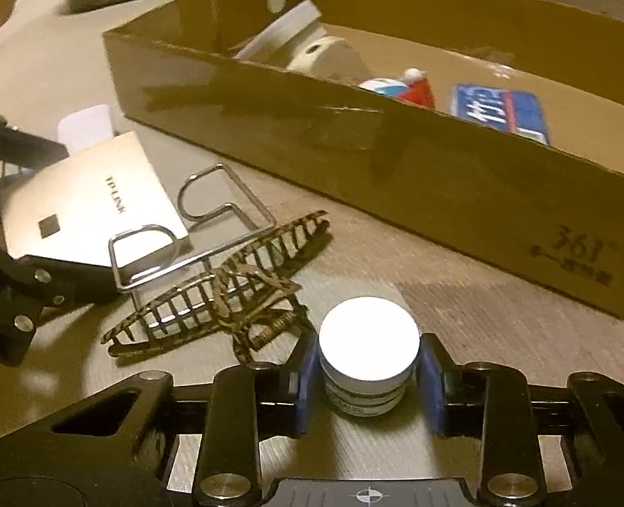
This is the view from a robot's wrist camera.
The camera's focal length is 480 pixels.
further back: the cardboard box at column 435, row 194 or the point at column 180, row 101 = point at column 180, row 101
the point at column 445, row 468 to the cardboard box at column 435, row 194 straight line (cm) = 10.8
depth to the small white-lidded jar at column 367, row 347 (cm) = 12.6
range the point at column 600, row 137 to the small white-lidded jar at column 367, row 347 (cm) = 24.6
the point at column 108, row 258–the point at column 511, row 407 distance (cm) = 18.5
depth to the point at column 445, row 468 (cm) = 14.5
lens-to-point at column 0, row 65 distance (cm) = 45.9
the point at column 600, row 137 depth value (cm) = 27.1
